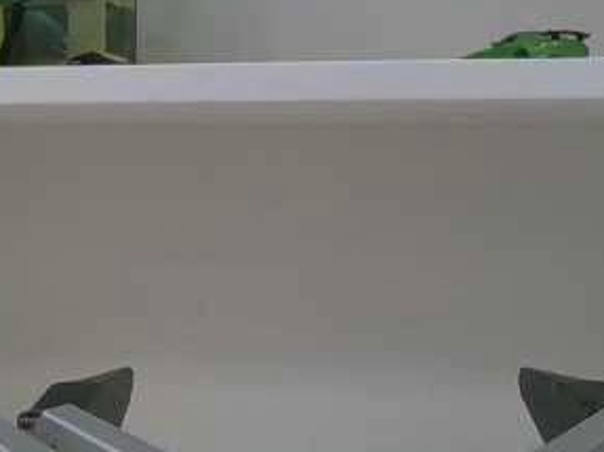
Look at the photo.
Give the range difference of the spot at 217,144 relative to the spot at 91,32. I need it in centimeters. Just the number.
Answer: 12.6
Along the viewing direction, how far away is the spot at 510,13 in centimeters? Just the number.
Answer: 58.5
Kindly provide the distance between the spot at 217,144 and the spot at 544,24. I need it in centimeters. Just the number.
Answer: 25.0
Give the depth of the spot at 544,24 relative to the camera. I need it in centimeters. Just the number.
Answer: 58.3
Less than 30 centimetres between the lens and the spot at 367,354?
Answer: No.
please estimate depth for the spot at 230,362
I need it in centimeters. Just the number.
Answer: 63.3
